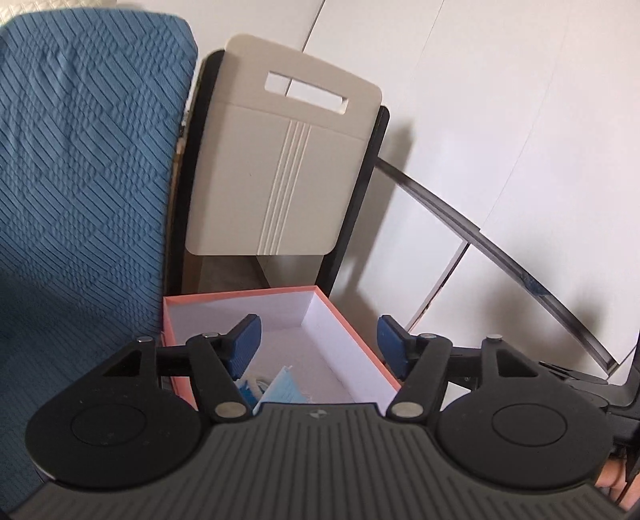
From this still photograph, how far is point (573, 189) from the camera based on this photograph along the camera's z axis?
0.326 meters

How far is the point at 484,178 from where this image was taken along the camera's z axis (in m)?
0.471

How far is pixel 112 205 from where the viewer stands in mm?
341

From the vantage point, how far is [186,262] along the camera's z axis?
44.0 centimetres

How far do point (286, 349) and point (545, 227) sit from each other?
52.1cm

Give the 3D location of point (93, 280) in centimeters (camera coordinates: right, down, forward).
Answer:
(-36.2, 4.5, 37.2)

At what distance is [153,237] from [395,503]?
17.30 inches

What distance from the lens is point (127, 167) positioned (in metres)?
0.329

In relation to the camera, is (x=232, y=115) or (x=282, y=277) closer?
(x=232, y=115)

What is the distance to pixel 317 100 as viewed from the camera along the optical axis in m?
0.450

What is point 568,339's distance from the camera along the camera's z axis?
324 mm

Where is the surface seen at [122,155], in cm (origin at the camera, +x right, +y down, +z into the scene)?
(-26.4, -12.9, 31.9)

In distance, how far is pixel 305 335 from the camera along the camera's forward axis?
2.046 ft

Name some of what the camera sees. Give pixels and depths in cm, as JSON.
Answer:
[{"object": "pink-rimmed box", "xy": [240, 293], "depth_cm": 50.1}, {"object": "white wall", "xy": [501, 140], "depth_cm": 43.5}]

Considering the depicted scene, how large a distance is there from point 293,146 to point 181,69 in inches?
8.34

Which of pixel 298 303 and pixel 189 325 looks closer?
pixel 189 325

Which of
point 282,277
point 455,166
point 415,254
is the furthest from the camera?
point 282,277

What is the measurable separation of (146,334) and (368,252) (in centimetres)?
52.0
